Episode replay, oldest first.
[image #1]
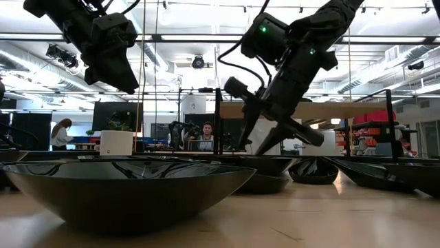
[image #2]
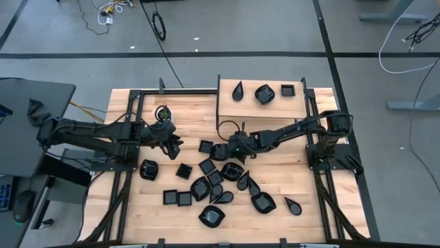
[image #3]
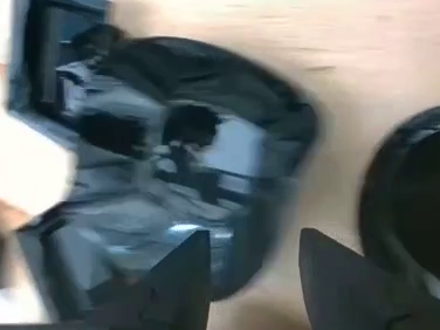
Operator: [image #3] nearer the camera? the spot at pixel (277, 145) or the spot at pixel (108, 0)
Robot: the spot at pixel (277, 145)
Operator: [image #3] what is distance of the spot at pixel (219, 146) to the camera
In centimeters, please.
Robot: around 10.9 centimeters
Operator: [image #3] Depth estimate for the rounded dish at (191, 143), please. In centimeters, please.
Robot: around 11.4 centimeters
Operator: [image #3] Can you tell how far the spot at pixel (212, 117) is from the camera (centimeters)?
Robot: around 10.9 centimeters
